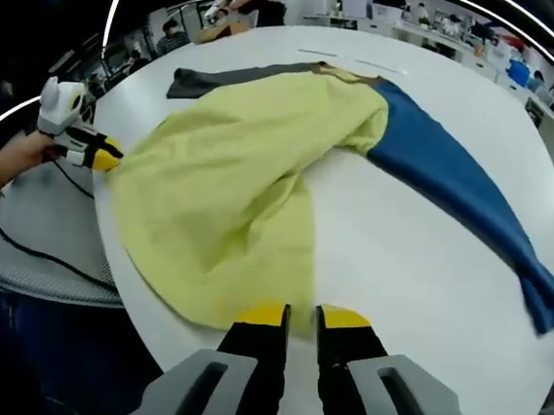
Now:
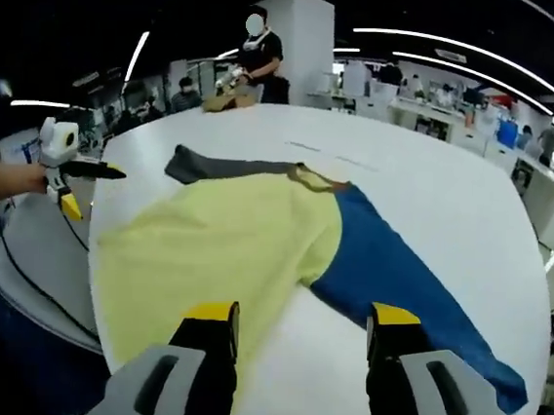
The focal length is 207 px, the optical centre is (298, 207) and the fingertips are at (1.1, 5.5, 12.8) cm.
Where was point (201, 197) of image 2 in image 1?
[223, 98]
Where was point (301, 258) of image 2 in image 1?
[353, 131]
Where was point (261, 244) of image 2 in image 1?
[305, 121]
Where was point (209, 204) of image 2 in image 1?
[234, 102]
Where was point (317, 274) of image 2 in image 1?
[372, 144]
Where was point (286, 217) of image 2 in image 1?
[325, 102]
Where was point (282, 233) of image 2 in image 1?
[325, 114]
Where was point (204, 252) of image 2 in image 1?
[237, 142]
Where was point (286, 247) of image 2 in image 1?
[334, 123]
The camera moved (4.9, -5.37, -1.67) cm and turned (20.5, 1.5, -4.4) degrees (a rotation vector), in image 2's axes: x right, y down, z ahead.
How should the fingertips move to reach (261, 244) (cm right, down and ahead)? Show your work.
In image 1: (305, 121)
Lens distortion: too large to triangulate
Depth by eye ~ 23.5 cm
Right of the camera = (x - centre x) * depth / focal length = (261 - 298) * 23.5 / 207 = -4.2 cm
Down from the camera = (y - centre y) * depth / focal length = (244 - 207) * 23.5 / 207 = 4.2 cm
Offset = (right, down, depth) - fingertips = (-4.2, 4.2, 23.5) - (1.1, 5.5, 12.8) = (-5.3, -1.3, 10.7) cm
Between the fingers? no
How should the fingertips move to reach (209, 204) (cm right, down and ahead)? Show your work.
In image 1: (234, 102)
Lens distortion: large, but it has little effect on this depth
With the camera's turn undone = (234, 102) rotated by (-20.5, -1.5, 4.4) degrees = (240, 179)
Parallax in x = 240 - 209 = 31 px
Pixels from centre = 240 - 298 = -58 px
Depth = (focal length * move right - pixels from centre * move ahead) / parallax = (207 * 4.9 - (-58) * (-1.67)) / 31 = (1014.3 - 96.86) / 31 = 917.44 / 31 = 29.6 cm
Right of the camera ~ -13.6 cm
Down from the camera ~ -0.5 cm
Offset = (right, down, depth) - fingertips = (-13.6, -0.5, 29.6) - (1.1, 5.5, 12.8) = (-14.7, -6.0, 16.8) cm
Between the fingers? no
